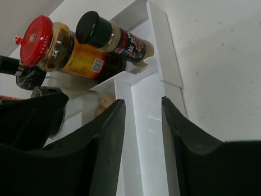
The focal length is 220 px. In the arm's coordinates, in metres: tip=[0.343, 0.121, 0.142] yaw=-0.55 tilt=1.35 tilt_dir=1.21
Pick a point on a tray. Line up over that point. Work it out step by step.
Tray: pixel (157, 44)
Spot straight below the gripper: (220, 126)
Offset right in the image: about -0.046 m
Offset up in the image: about 0.097 m
Image right, in the arm's axes = (cos(yaw), sin(yaw)) = (cos(-0.55), sin(-0.55)) = (0.853, -0.523)
Image up, in the arm's axes = (-sin(yaw), cos(yaw)) = (0.523, 0.853)
Move = offset right * image right + offset up * image up = -0.046 * (0.853, -0.523) + 0.097 * (0.523, 0.853) = (0.011, 0.107) m
Goal = tip + move = (0.343, 0.121) + (0.011, 0.107) = (0.354, 0.228) m
Distance to move = sqrt(0.011^2 + 0.107^2) = 0.108 m
Already lined up (within 0.02 m)? 0.108 >= 0.02, so no
